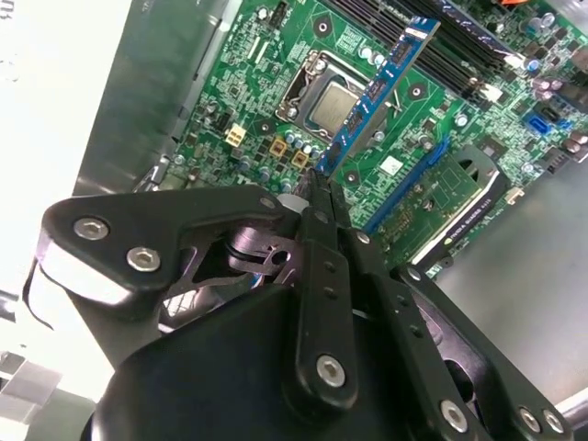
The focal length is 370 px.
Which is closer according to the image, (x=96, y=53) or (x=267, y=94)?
(x=96, y=53)

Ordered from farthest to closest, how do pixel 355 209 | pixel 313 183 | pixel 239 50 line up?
pixel 355 209 → pixel 239 50 → pixel 313 183

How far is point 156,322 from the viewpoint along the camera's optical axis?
0.075m

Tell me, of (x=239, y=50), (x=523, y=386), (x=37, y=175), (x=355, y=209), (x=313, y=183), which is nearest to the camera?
(x=523, y=386)

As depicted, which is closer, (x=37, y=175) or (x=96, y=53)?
(x=96, y=53)

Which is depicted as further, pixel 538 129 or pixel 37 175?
pixel 538 129

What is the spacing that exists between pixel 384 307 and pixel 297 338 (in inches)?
1.28

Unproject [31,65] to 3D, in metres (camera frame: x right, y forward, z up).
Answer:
(-0.079, 0.108, 0.046)

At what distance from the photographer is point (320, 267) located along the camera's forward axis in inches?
3.67

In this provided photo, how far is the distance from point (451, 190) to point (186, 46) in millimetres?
172

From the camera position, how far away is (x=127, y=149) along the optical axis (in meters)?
0.174

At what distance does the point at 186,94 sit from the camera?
0.822 feet

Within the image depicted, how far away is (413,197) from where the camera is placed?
256 millimetres

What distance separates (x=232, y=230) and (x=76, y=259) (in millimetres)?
48

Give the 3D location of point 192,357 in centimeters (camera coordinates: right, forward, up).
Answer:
(-1.7, 6.3, -2.4)

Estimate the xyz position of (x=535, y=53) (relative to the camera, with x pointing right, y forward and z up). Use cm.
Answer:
(15.3, 22.7, 10.3)

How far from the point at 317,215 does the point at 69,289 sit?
8.1 cm

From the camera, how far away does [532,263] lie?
0.248 metres

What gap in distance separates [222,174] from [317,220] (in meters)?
0.172

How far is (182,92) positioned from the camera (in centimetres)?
23.5

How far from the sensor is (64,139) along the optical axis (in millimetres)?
120

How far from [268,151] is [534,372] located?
0.716 feet

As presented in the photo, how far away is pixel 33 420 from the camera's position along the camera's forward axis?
0.806ft
